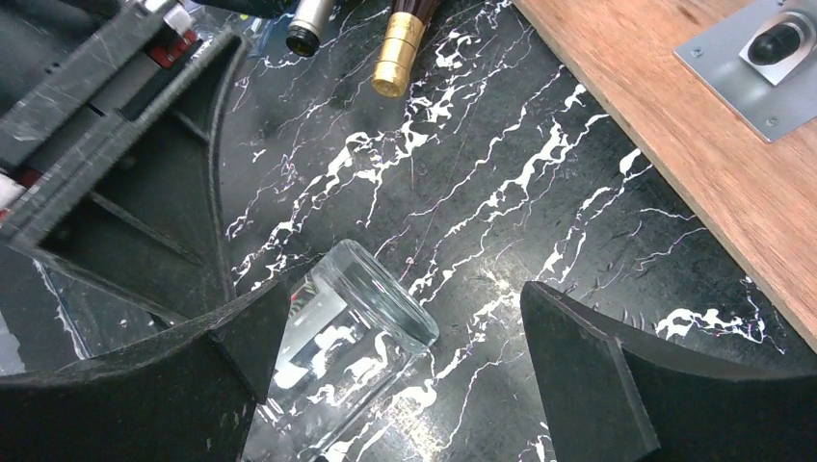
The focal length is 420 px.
Suppose the fingertips of the gripper sit at the origin. Along the camera axes, x right, y down, z forward, where is the bottle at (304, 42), in centimetres? -> (-8.8, -18.4, 20.7)
How many centimetres is the metal bracket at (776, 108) from the camera along each axis? The axes are x right, y down, z forward; give signed x, y, z. -> (26.4, -9.1, 29.7)
